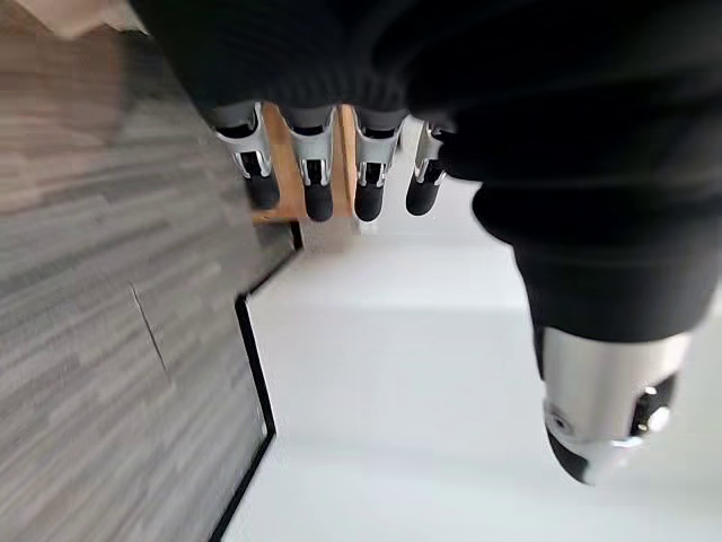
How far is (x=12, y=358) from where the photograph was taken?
566 millimetres

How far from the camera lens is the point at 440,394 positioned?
1027 millimetres

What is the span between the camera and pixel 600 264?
0.062m

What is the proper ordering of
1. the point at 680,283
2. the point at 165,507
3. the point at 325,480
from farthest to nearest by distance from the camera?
1. the point at 325,480
2. the point at 165,507
3. the point at 680,283

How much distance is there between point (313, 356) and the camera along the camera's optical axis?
1.117 metres

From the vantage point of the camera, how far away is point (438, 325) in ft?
3.150

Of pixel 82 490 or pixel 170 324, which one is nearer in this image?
pixel 82 490

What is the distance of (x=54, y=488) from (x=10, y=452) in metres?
0.117

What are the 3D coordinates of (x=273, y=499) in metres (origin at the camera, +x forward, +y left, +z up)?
(1.087, 0.292, -0.639)

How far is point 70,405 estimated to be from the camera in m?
0.654

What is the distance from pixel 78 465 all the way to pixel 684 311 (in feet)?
3.014

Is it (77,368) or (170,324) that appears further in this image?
(170,324)

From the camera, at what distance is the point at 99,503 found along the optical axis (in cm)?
71.0

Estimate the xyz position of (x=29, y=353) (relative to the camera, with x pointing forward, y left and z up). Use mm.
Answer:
(590, 568, -105)

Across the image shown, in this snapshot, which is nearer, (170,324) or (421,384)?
(170,324)

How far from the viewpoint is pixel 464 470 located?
107.4cm

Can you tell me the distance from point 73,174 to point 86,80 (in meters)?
0.184

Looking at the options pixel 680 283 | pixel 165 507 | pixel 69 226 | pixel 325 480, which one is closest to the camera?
pixel 680 283

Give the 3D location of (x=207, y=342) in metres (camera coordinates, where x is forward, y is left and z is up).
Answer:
(1.011, 0.462, -0.147)

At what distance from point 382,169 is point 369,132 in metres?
0.025

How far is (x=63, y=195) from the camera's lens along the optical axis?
2.087ft

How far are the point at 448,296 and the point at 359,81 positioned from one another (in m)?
0.966

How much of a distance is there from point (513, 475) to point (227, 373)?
909 millimetres
